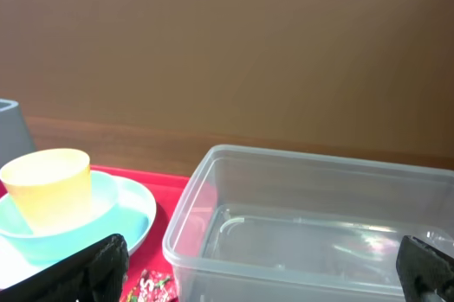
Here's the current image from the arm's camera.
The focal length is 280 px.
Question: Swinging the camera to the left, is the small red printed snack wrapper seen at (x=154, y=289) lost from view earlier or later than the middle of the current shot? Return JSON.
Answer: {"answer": "later"}

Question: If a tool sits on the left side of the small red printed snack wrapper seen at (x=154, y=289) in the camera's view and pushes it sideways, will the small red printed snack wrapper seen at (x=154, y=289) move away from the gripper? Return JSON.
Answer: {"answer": "no"}

